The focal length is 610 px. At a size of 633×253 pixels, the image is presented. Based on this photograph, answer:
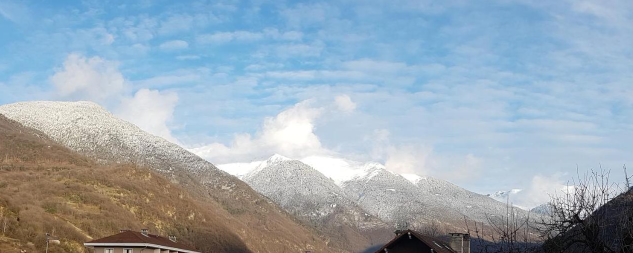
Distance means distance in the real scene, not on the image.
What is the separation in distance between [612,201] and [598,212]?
1557 mm

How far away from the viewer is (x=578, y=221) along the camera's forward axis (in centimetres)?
1423

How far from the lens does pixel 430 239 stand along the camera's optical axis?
45.5 metres

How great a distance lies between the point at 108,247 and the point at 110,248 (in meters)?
0.22

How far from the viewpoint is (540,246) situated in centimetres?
1557

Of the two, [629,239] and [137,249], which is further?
[137,249]

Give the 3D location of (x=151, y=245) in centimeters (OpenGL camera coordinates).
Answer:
(-1451, -1043, -5373)

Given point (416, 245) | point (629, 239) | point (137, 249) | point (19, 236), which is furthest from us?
point (19, 236)

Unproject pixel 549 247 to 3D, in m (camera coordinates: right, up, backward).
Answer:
(5.46, -2.83, -14.30)

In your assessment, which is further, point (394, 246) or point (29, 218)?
point (29, 218)

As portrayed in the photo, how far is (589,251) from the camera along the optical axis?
14.4 m

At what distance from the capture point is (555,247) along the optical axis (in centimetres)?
1417

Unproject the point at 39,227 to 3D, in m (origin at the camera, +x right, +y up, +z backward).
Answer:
(-32.76, -11.95, -72.20)

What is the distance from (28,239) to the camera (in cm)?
6727

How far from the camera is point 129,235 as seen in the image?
54.1 meters

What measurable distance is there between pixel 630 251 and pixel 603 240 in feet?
2.08

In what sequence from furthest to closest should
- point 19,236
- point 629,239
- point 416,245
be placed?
point 19,236 > point 416,245 > point 629,239

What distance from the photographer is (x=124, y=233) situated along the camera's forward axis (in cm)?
5460

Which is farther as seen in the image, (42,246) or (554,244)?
(42,246)

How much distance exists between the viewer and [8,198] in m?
78.8

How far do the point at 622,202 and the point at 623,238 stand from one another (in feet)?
6.54

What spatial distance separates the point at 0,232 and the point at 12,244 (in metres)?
4.29

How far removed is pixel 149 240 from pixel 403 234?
974 inches
